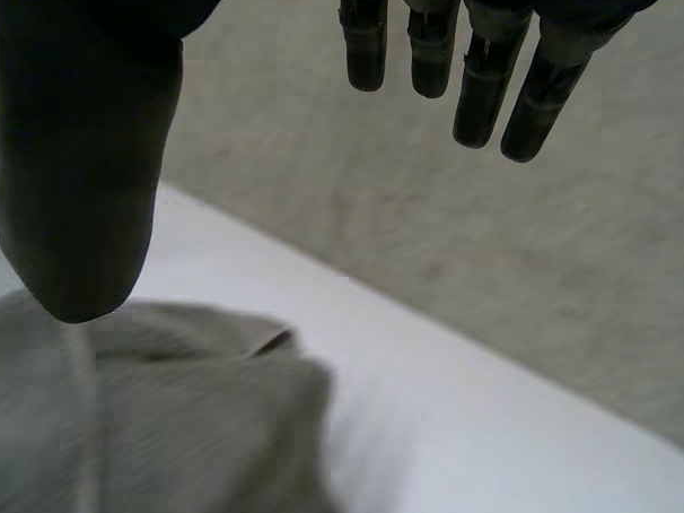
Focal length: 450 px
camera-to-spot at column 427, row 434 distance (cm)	48.3
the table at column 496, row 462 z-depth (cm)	48.1
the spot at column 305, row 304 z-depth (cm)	61.8
